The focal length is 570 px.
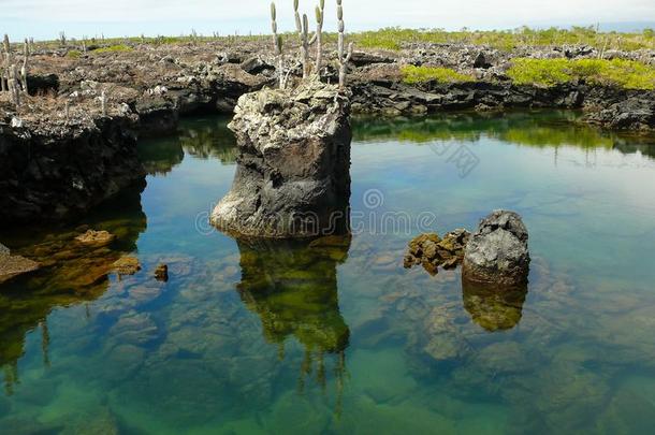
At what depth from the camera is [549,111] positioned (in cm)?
5725

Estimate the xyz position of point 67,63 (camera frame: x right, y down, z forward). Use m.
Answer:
(-28.30, -16.69, 61.47)

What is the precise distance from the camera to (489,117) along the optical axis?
53844 millimetres

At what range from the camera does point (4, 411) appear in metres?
12.6

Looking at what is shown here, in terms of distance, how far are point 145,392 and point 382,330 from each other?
650 cm

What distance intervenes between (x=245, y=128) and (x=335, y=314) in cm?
1013

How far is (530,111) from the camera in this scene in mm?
57438

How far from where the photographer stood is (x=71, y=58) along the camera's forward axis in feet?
230

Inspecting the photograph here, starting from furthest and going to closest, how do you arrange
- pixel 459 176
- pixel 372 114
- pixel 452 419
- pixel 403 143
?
1. pixel 372 114
2. pixel 403 143
3. pixel 459 176
4. pixel 452 419

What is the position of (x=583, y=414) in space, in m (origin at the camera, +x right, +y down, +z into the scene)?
(5.67, 4.35, 12.52)

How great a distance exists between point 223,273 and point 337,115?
7927 millimetres

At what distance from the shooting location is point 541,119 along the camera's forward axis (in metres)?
52.2

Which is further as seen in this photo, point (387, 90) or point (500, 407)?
point (387, 90)

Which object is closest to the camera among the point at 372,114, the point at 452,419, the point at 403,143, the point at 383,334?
the point at 452,419

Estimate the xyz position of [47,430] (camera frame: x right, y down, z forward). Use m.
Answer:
(-5.99, 4.55, 12.12)

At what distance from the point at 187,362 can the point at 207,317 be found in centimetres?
228

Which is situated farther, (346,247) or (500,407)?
(346,247)

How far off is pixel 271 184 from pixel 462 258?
8031 millimetres

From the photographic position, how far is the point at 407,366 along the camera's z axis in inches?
564

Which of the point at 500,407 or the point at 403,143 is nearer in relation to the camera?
the point at 500,407

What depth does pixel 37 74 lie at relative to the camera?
4588 centimetres

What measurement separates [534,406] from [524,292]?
566 cm

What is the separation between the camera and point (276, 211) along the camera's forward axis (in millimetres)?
22641
